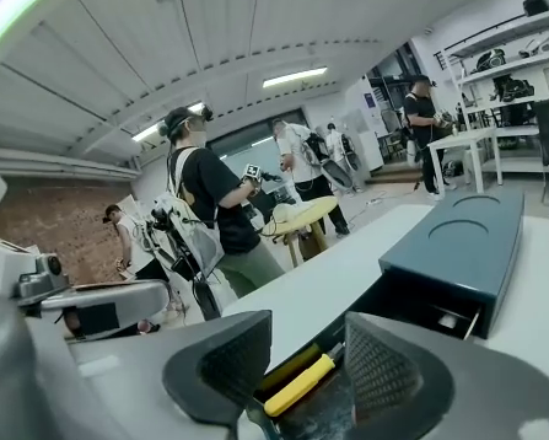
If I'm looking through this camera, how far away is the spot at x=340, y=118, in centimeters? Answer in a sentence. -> Relative to the camera, the spot at x=340, y=118 sits at a depth of 414 cm.
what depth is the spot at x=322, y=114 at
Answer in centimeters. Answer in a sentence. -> In this image, the depth of the spot at x=322, y=114 is roughly 428 cm.
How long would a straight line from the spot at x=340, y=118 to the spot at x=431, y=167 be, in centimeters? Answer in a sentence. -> Measured point to point, the spot at x=340, y=118 and the spot at x=431, y=167 are 301 cm apart.
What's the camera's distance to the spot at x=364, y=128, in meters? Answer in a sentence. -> Seen from the camera, the spot at x=364, y=128 lies at a depth of 4.21 m.
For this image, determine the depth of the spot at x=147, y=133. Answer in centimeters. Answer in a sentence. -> The spot at x=147, y=133 is at a depth of 259 cm.
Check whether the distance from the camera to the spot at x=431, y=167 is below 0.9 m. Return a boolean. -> False
